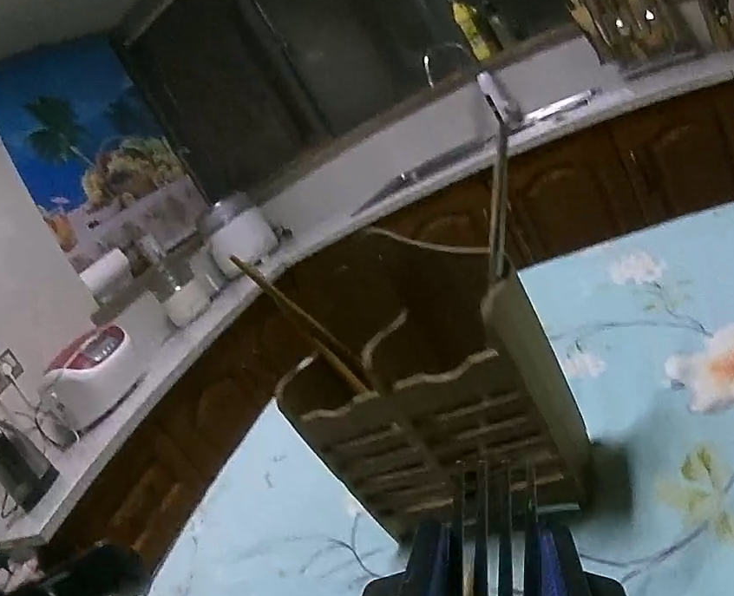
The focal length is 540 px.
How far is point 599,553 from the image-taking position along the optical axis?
23.6 centimetres

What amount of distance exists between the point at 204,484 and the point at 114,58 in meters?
2.115

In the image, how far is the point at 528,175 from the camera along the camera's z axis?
4.365 feet

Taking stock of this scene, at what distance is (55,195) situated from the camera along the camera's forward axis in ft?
6.052

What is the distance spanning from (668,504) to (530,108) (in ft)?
5.629

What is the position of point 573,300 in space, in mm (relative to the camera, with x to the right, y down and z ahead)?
(197, -1, 488)

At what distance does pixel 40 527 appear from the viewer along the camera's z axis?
0.875 meters

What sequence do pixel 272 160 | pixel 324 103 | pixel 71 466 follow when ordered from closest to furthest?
pixel 71 466 < pixel 324 103 < pixel 272 160

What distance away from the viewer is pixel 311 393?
33.1 centimetres

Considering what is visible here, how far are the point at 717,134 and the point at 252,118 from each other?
1881 mm

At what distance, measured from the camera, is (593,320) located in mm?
439

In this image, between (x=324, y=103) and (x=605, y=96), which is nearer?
(x=605, y=96)

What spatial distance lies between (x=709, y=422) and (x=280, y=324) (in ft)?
4.765

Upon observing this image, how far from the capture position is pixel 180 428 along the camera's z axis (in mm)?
1238

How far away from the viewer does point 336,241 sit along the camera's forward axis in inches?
64.09

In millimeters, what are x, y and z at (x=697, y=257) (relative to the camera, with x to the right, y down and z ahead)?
(301, -49, 430)

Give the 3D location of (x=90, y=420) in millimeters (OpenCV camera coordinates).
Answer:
(-780, 291, 1318)

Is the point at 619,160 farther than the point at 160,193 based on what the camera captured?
No

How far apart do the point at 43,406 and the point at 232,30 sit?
1.696 metres

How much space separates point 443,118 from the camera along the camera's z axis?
1.868m

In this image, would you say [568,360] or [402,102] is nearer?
[568,360]

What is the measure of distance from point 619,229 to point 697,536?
124.3cm

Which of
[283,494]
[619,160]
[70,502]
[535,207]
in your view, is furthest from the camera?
[535,207]
